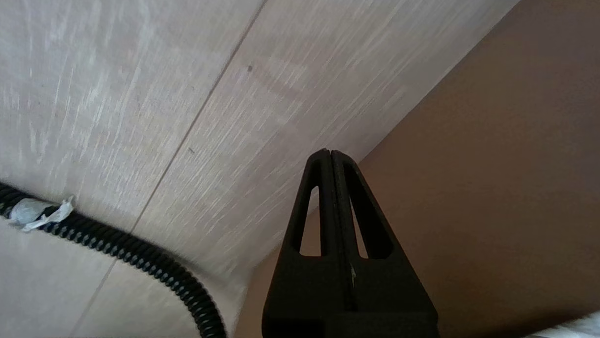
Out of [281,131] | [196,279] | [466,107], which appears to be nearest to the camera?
[466,107]

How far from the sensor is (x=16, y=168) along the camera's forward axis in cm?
27.3

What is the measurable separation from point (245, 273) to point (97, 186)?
6.14 inches

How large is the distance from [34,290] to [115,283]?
0.445 feet

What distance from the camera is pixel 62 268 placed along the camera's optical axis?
36.1cm

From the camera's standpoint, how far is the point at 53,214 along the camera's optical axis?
28.0cm

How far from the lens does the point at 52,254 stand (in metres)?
0.345

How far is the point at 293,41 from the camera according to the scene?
18.0 centimetres

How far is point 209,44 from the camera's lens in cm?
18.8

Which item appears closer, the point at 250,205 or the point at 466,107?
the point at 466,107

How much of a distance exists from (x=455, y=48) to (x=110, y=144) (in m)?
0.243

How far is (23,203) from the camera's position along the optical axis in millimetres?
282

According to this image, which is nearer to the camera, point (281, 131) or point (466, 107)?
point (466, 107)

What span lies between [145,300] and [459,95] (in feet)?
1.286

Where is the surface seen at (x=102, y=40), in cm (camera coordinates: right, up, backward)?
(-12.0, 7.8, -19.5)

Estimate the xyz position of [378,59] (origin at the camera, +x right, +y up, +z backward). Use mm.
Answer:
(44, 62, -180)

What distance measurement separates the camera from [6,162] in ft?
0.885
